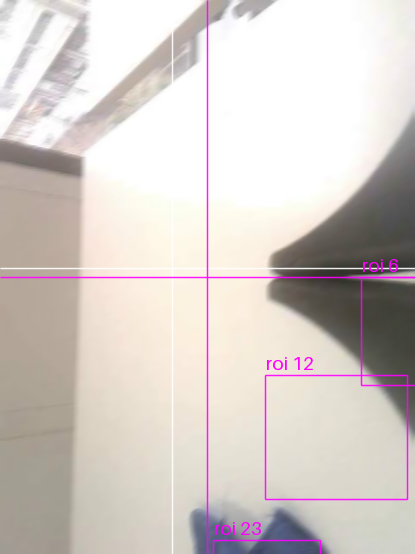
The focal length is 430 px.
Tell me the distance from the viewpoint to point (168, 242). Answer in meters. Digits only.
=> 0.484
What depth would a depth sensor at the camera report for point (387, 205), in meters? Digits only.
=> 0.066
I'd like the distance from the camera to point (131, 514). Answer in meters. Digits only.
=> 0.513
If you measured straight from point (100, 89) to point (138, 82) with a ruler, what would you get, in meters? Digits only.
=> 0.097
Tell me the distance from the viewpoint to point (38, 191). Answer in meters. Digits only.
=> 0.823
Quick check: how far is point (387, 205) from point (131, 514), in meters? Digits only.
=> 0.544
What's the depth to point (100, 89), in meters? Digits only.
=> 0.713
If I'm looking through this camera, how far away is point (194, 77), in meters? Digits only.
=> 0.461
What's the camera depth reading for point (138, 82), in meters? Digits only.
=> 0.649
